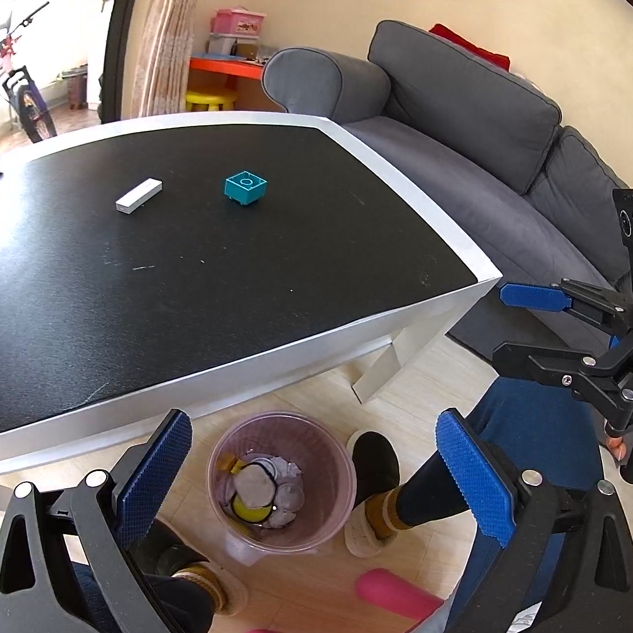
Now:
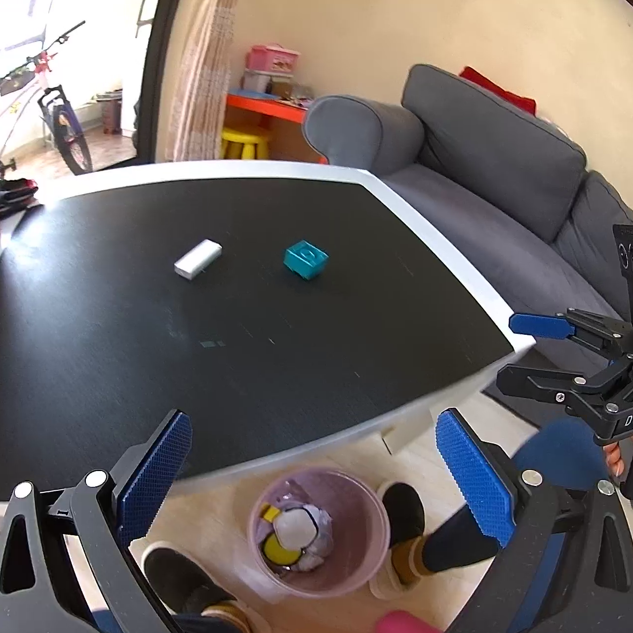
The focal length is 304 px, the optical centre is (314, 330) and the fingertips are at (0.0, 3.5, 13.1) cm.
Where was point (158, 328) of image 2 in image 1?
[95, 260]
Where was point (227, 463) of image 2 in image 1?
[156, 380]
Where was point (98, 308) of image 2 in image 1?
[44, 251]
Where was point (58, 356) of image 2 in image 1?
[5, 300]
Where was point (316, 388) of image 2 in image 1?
[246, 304]
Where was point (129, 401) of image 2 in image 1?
[62, 328]
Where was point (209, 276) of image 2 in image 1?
[148, 210]
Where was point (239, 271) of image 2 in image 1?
[178, 203]
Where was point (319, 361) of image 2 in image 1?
[251, 278]
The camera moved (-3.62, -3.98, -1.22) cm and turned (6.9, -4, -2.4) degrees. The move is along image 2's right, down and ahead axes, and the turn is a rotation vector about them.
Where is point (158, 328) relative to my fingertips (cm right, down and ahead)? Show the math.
In image 1: (95, 260)
Lens distortion: too large to triangulate
Estimated depth ≈ 23.5 cm
Right of the camera ≈ -13.3 cm
Down from the camera ≈ -0.2 cm
Offset = (right, down, depth) − fingertips = (-13.3, -0.2, 23.5) − (0.0, 3.5, 13.1) = (-13.3, -3.7, 10.4) cm
Would closing now pinch that exact spot? no
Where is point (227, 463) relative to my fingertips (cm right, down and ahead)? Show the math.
In image 1: (156, 380)
Lens distortion: too large to triangulate
Estimated depth ≈ 18.3 cm
Right of the camera ≈ -5.8 cm
Down from the camera ≈ 8.8 cm
Offset = (right, down, depth) − fingertips = (-5.8, 8.8, 18.3) − (0.0, 3.5, 13.1) = (-5.8, 5.3, 5.2) cm
Would closing now pinch that exact spot? no
